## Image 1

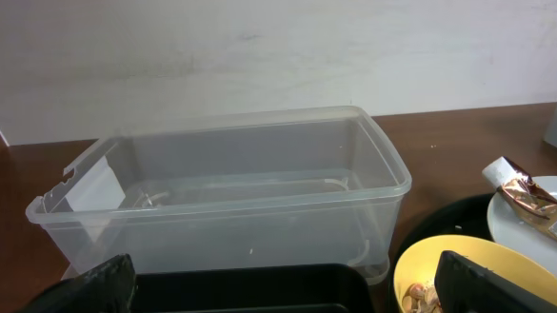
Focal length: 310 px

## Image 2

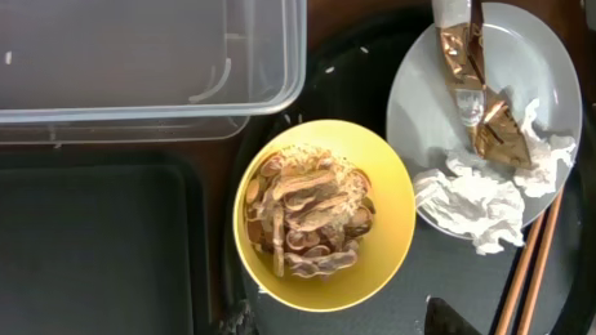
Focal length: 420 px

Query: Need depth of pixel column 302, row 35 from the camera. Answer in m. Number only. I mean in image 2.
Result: 0.20
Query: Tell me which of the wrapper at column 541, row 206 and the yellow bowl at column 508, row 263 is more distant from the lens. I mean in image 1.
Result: wrapper
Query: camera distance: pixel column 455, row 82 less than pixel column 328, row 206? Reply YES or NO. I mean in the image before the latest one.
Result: NO
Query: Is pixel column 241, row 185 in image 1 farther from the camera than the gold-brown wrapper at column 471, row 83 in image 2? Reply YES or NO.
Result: YES
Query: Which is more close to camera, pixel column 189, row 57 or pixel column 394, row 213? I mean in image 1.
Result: pixel column 394, row 213
